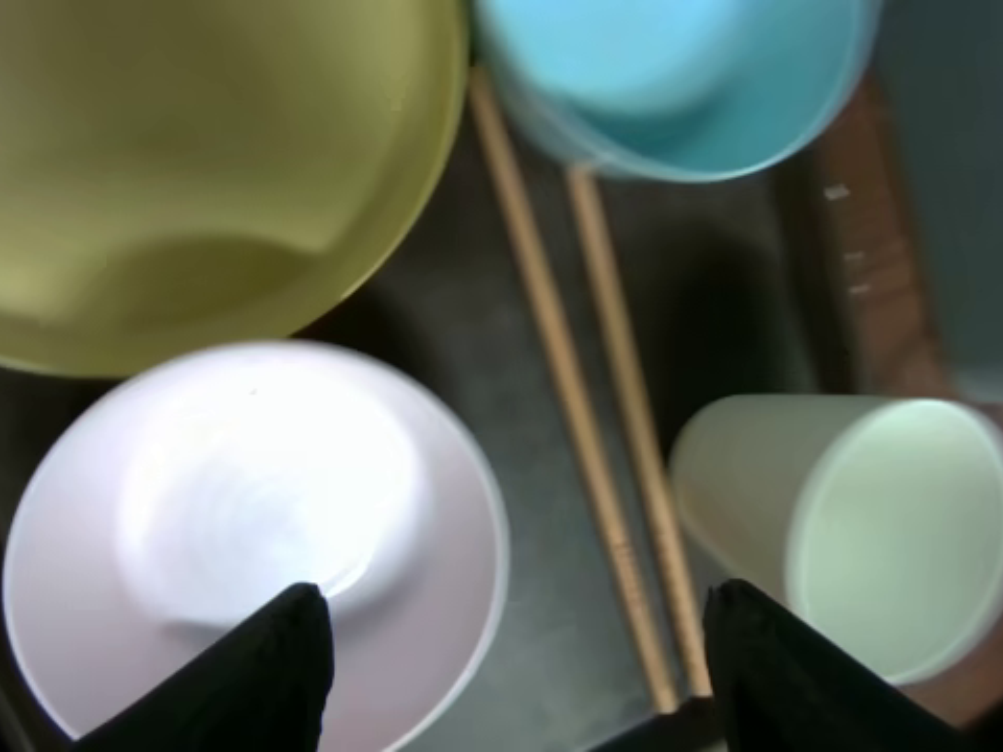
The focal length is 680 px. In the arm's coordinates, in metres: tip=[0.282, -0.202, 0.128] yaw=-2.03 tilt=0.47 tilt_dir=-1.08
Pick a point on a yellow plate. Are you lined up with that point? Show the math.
Yellow plate: pixel (138, 168)
Where the gripper would land: (394, 448)
Offset right in the picture ≈ -0.074 m
Offset up in the picture ≈ 0.084 m
Picture right, in the arm's axes = (cos(yaw), sin(yaw)) = (cos(-2.03), sin(-2.03)) = (-0.443, -0.896)
Picture up, in the arm's axes = (-sin(yaw), cos(yaw)) = (0.896, -0.443)
Move = offset right × picture right + offset up × picture up = -0.074 × (-0.443, -0.896) + 0.084 × (0.896, -0.443) = (0.108, 0.029) m
Target = tip + move = (0.282, -0.202) + (0.108, 0.029) = (0.390, -0.173) m
Distance to move = √(0.108² + 0.029²) = 0.112 m
Lined up (within 0.02 m)? 0.112 ≥ 0.02, so no
